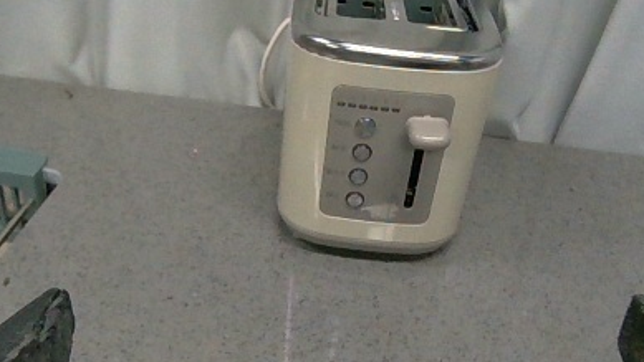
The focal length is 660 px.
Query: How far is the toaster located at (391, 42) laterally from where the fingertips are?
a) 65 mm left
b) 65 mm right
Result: b) 65 mm right
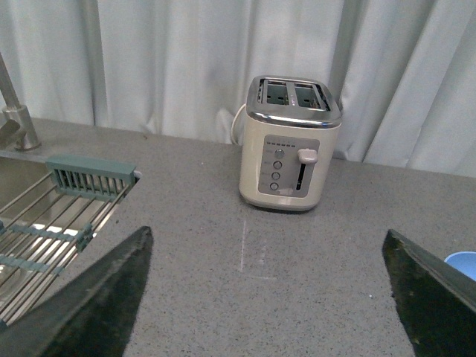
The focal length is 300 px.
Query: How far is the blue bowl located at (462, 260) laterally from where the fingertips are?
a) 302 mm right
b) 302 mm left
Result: a) 302 mm right
